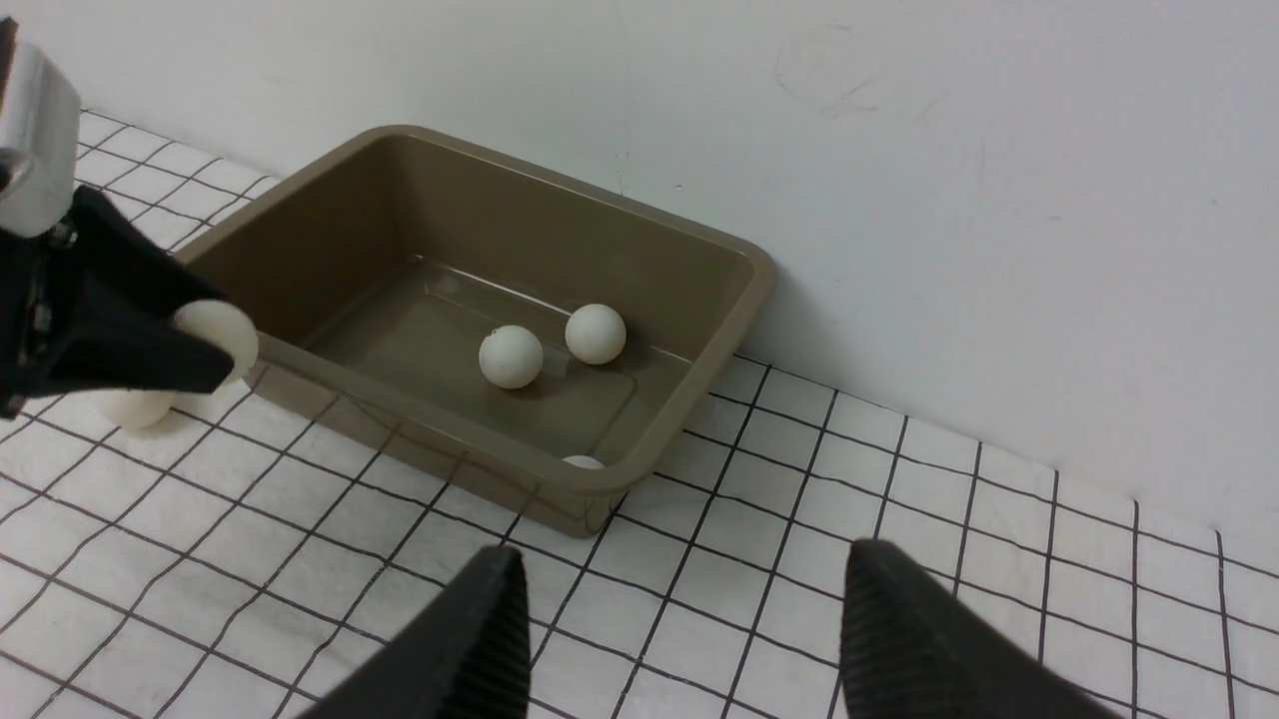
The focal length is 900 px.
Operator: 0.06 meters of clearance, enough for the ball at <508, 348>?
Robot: Yes
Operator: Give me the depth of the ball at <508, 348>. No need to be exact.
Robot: 56 centimeters
